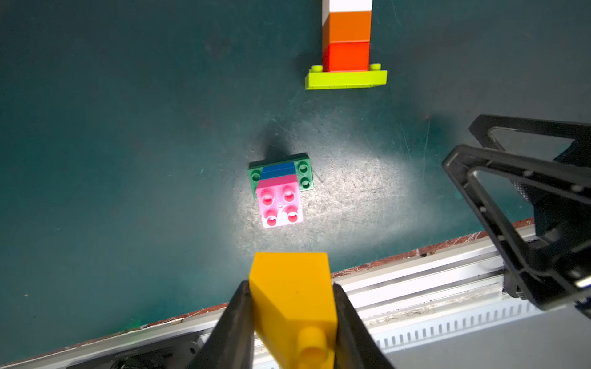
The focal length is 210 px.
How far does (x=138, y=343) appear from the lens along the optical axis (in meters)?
0.28

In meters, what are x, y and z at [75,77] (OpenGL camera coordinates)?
(-0.197, 0.087, -0.186)

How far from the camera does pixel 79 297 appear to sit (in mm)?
255

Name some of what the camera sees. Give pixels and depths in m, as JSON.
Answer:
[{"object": "yellow brick", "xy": [291, 294], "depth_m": 0.075}]

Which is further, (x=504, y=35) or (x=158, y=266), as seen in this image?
(x=158, y=266)

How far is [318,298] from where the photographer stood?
0.07 meters

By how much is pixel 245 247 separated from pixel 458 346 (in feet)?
1.06

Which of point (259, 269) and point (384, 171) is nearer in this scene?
point (259, 269)

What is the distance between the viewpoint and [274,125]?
0.20 meters

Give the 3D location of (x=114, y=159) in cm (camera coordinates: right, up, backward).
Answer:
(-18.0, 1.9, -20.8)

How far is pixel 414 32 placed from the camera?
7.21 inches

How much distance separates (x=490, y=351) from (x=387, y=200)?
27.0 centimetres

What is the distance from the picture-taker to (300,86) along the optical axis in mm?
193

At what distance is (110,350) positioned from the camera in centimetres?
28.4

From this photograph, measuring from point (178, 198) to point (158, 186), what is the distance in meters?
0.02

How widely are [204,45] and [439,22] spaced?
208mm

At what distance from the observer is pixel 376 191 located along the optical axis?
22.5 cm

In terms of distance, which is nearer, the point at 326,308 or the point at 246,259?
the point at 326,308
